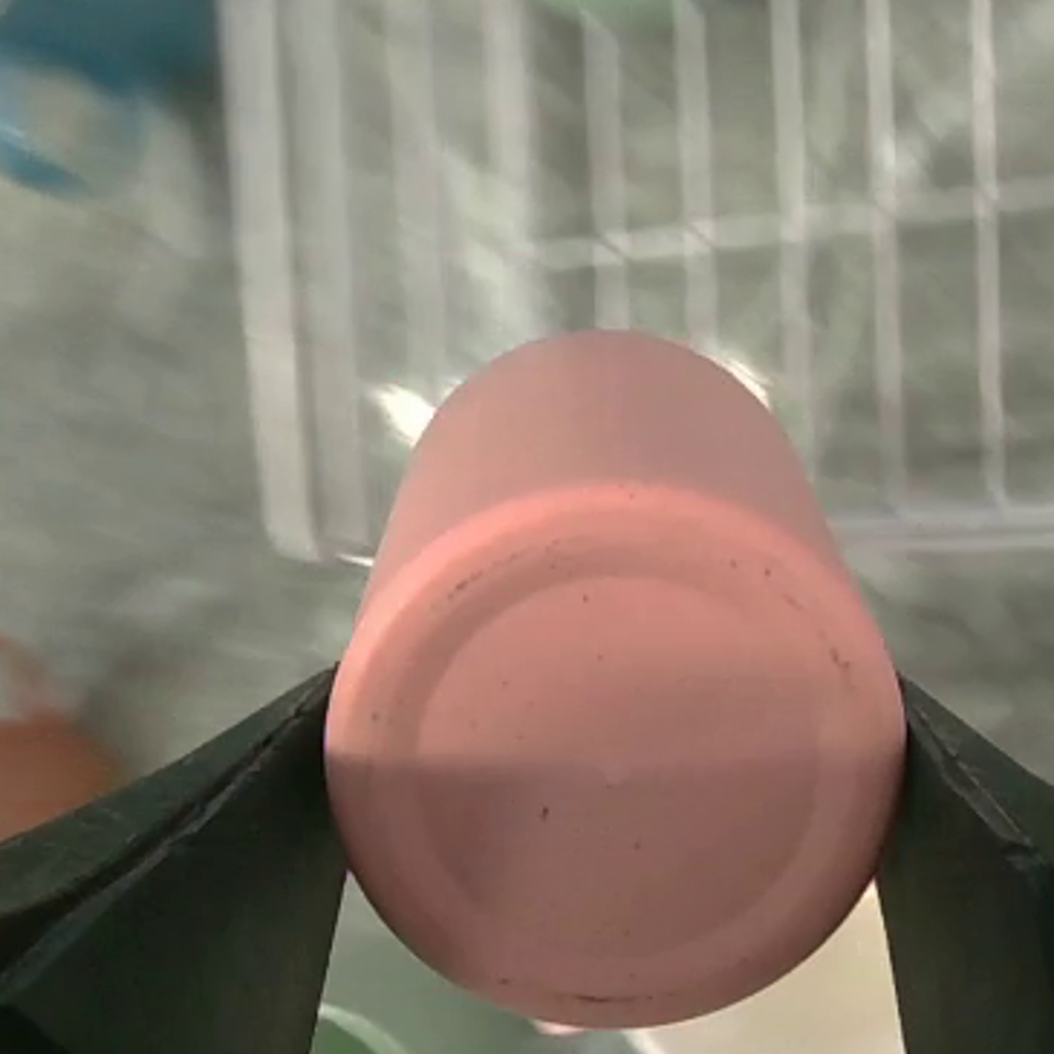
In reality, the salmon pink cup is 58 mm wide.
Measured along its longest side, the salmon pink cup is about 81 mm.
The camera sees the salmon pink cup at a depth of 111 mm.
